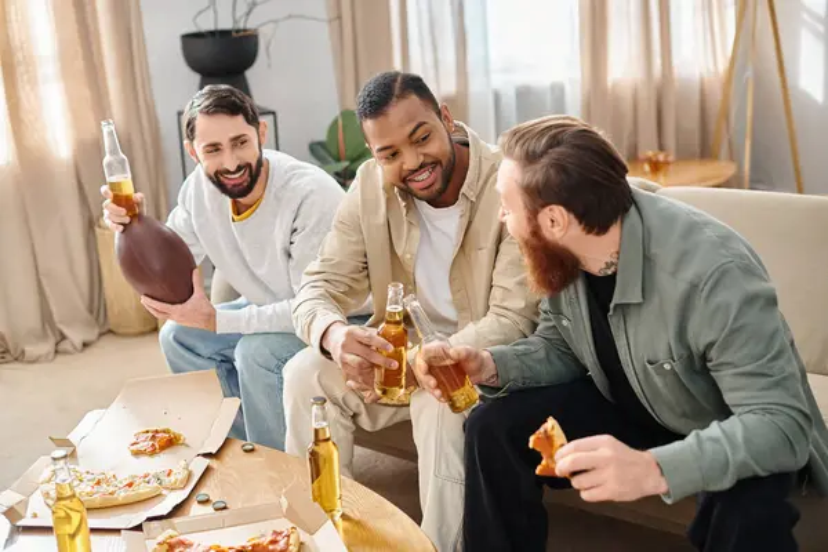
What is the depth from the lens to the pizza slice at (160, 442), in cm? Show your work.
Edge pixels: (129, 452), (182, 434)
Physical span parallel to the image plane ≈ 10.8 cm
Span in pixels = √((182 − 129)² + (452 − 434)²) = 56 px
Focal length ≈ 1070 px
Distance from the camera = focal length × physical span / span in pixels = 1070 × 10.8 / 56 = 206.4 cm
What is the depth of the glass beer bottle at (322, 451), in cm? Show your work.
Edge pixels: (321, 396), (332, 519)
Physical span parallel to the image plane ≈ 21.0 cm
Span in pixels = √((332 − 321)² + (519 − 396)²) = 123 px
Distance from the camera = focal length × physical span / span in pixels = 1070 × 21.0 / 123 = 182.7 cm
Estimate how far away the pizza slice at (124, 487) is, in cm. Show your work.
Edge pixels: (39, 487), (189, 479)
Physical span parallel to the image plane ≈ 26.7 cm
Span in pixels = √((189 − 39)² + (487 − 479)²) = 150 px
Distance from the camera = focal length × physical span / span in pixels = 1070 × 26.7 / 150 = 190.5 cm
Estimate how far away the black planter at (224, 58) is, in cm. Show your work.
Edge pixels: (181, 49), (258, 49)
Physical span parallel to the image plane ≈ 27.6 cm
Span in pixels = 258 − 181 = 77 px
Distance from the camera = focal length × physical span / span in pixels = 1070 × 27.6 / 77 = 383.5 cm
